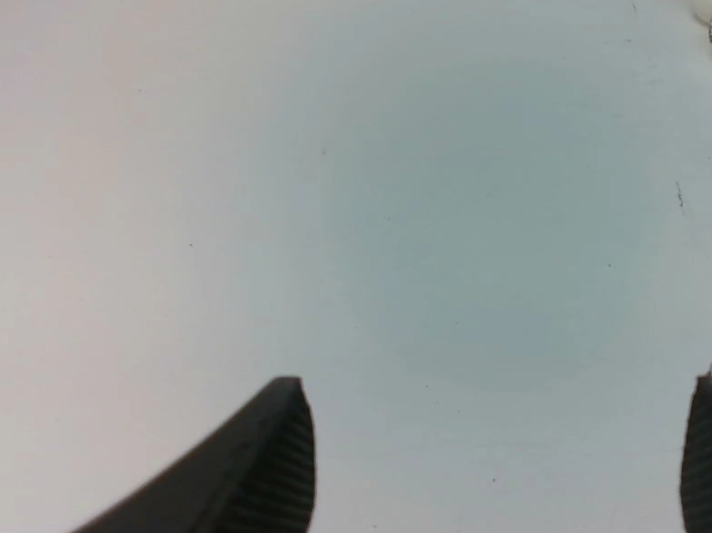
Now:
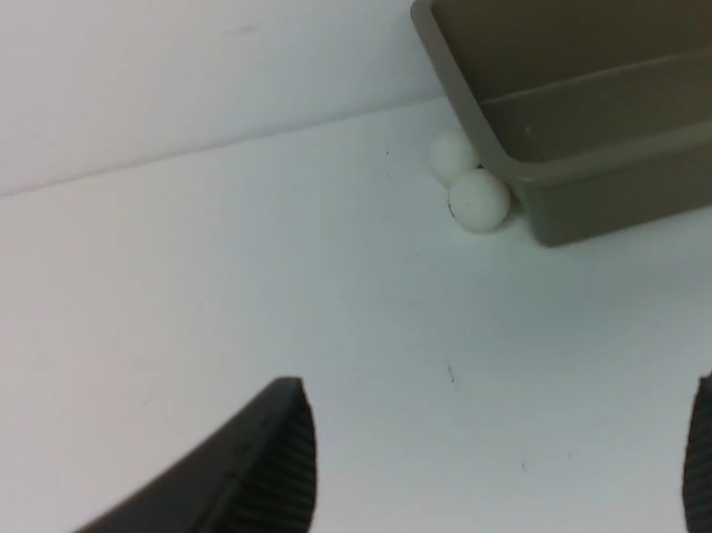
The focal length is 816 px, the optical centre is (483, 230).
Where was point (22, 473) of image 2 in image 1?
[185, 181]
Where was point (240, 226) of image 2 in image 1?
[461, 21]
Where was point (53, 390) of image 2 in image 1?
[236, 119]
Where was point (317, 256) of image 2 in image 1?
[541, 61]
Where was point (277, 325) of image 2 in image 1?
[485, 111]
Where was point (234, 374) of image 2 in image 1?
[428, 144]
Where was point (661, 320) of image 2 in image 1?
out of view
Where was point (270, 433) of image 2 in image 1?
on the gripper
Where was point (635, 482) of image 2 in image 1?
out of view
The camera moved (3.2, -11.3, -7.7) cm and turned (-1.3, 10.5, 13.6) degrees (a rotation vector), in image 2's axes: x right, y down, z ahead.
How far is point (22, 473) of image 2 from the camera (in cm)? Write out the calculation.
In image 1: (185, 181)
Lens distortion: small
Without the rotation = (185, 181) rotated by (1.3, -10.5, -13.6) degrees = (-4, 254)
Shift in y = 254 − 473 = -219 px
Pixels from centre = 254 − 230 = 24 px
Depth = (focal length × move down − pixels from centre × move ahead) ÷ shift = (816 × (-11.3) − 24 × (-7.7)) ÷ (-219) = (-9220.8 − (-184.8)) ÷ (-219) = -9036 ÷ (-219) = 41.3 cm
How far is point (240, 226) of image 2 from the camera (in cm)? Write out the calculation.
In image 1: (461, 21)
Lens distortion: small
Without the rotation = (461, 21) rotated by (1.3, -10.5, -13.6) degrees = (257, 25)
Shift in y = 25 − 226 = -201 px
Pixels from centre = 25 − 230 = -205 px
Depth = (focal length × move down − pixels from centre × move ahead) ÷ shift = (816 × (-11.3) − (-205) × (-7.7)) ÷ (-201) = (-9220.8 − 1578.5) ÷ (-201) = -10799.3 ÷ (-201) = 53.7 cm
